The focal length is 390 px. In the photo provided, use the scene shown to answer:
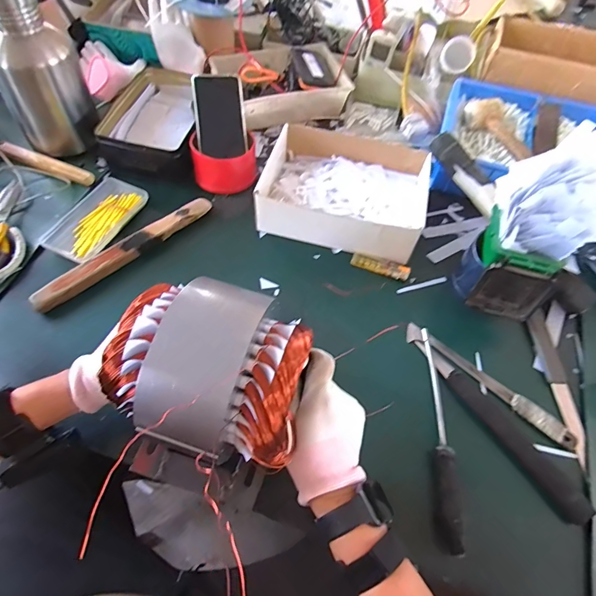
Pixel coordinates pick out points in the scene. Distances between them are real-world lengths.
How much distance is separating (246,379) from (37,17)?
603 millimetres

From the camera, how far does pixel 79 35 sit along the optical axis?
30.81 inches

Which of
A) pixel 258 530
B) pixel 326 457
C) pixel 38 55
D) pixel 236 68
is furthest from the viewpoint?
pixel 258 530

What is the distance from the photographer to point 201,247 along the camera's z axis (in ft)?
1.982

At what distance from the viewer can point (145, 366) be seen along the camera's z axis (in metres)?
0.291

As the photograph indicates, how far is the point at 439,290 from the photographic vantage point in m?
0.571

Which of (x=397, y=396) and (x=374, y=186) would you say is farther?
(x=374, y=186)

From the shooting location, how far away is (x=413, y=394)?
477 millimetres

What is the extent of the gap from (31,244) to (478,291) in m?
0.623

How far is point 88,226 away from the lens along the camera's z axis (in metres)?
0.587

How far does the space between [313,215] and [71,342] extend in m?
0.382

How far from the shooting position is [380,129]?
75.5 centimetres

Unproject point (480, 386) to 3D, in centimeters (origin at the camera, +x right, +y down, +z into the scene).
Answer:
(23.2, 11.3, 49.5)

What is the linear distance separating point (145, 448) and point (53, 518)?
0.743 feet

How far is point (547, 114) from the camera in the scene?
63.7 cm

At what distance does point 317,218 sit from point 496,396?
33.7 cm

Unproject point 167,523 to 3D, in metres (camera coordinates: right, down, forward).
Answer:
(-0.348, 0.604, 1.038)

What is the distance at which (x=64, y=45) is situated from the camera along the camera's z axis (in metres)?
0.566

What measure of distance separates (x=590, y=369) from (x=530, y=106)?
1.527 feet

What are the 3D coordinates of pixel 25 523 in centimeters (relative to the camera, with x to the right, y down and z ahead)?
(-35.3, 29.1, 50.2)

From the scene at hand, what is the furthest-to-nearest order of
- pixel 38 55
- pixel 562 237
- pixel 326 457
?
1. pixel 38 55
2. pixel 562 237
3. pixel 326 457

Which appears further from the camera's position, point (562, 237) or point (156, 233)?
point (156, 233)

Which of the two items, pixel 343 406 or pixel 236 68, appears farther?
pixel 236 68
